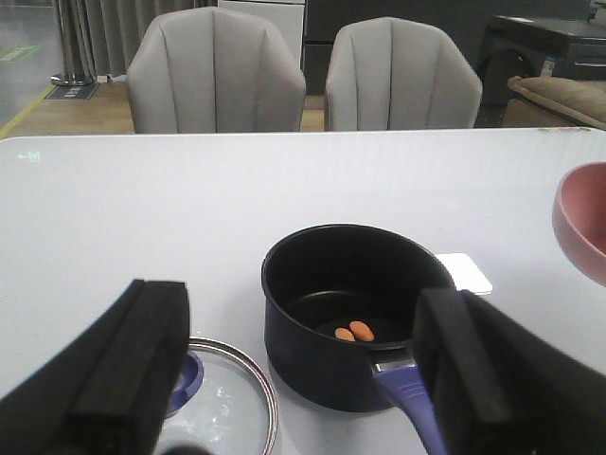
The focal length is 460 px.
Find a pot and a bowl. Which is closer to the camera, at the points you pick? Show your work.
Pot: pixel (331, 275), depth ≈ 49.8 cm
Bowl: pixel (579, 206), depth ≈ 42.6 cm
Compare the depths: 42.6 < 49.8
Answer: bowl
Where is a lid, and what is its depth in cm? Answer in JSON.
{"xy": [230, 417], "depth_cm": 38.0}
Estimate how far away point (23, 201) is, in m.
0.65
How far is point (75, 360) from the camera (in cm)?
7.4
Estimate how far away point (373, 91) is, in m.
1.40
